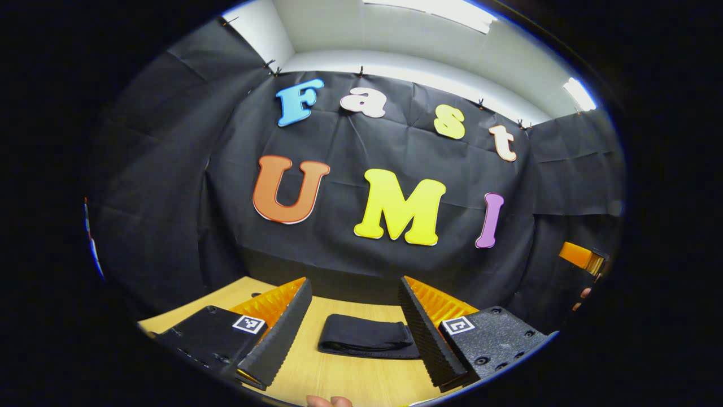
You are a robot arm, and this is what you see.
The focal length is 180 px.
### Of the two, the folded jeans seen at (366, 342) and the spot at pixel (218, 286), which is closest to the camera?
folded jeans seen at (366, 342)

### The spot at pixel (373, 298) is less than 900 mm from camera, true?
yep

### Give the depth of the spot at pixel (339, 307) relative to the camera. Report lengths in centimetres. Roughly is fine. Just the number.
61

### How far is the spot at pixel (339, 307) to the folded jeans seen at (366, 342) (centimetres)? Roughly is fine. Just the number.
24

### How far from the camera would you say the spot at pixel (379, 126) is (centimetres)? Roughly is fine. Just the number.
72

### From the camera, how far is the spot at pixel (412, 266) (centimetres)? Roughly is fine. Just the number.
65

